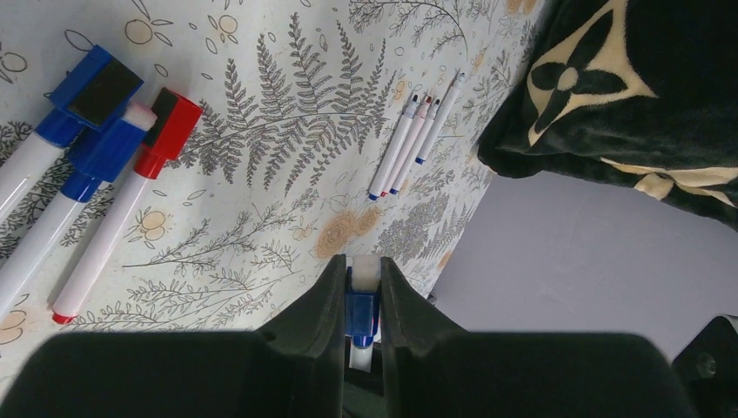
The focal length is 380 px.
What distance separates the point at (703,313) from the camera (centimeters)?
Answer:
The depth is 51.6 cm.
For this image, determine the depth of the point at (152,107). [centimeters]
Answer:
The depth is 14.1 cm.
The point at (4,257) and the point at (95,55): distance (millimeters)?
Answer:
roughly 79 mm
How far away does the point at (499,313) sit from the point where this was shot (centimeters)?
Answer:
Around 68.8 cm.
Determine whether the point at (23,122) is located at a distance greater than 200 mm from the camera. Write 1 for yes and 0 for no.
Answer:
0
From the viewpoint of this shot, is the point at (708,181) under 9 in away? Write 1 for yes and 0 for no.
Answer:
0
